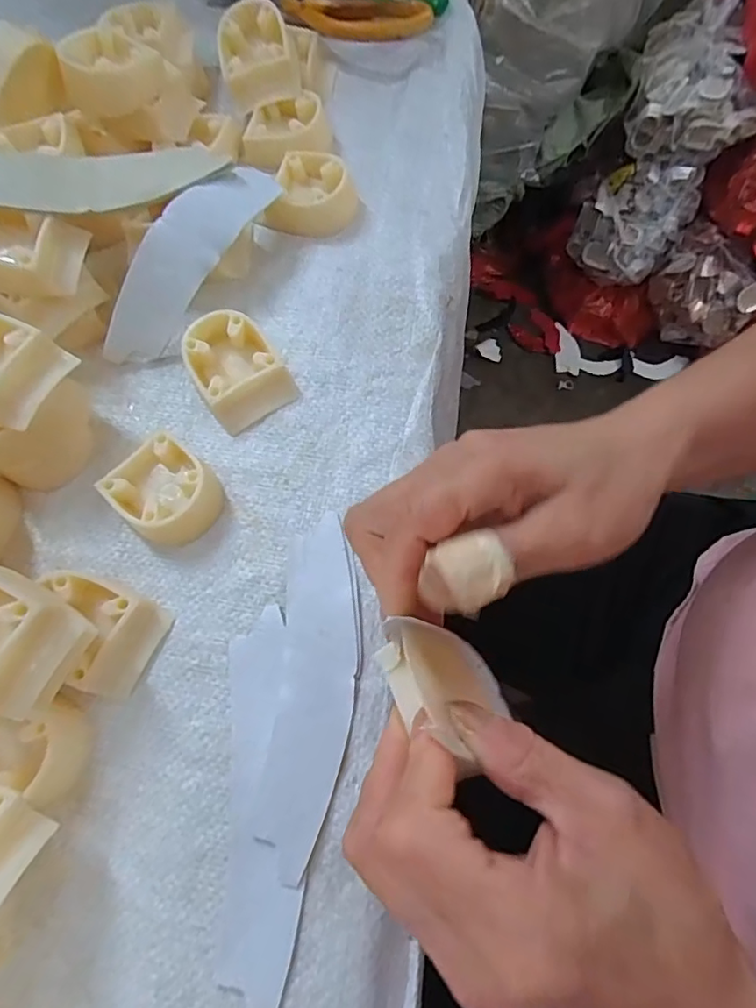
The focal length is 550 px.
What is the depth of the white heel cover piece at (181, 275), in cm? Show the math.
Endpoints: (245, 167), (110, 362)
Physical span ~ 13.2 cm
Apparent span = sqrt((245 - 110)**2 + (362 - 167)**2) = 237 px
Distance = focal length * physical span / apparent span = 550 * 13.2 / 237 = 30.6 cm
